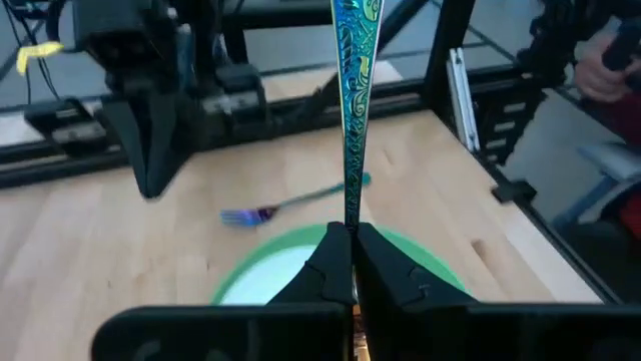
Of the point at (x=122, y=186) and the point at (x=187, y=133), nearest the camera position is the point at (x=187, y=133).
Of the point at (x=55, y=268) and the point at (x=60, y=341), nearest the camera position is the point at (x=60, y=341).
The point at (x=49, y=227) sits 15.8 inches from the camera.
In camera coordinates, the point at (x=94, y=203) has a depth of 16.9 inches.
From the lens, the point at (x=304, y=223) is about 16.0 inches away.
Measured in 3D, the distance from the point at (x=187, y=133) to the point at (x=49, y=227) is 11.3 inches.
